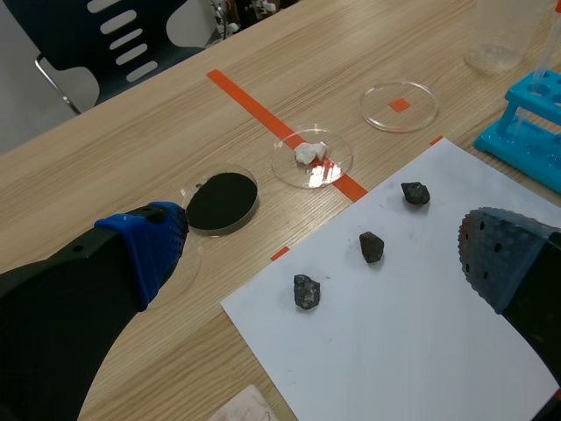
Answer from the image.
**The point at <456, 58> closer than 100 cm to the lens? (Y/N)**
Y

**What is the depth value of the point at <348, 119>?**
Somewhere near 42 cm.

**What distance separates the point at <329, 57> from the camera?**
Close to 50 cm.

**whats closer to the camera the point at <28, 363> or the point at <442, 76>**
It looks like the point at <28, 363> is nearer.

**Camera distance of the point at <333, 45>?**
I'd estimate 51 cm.

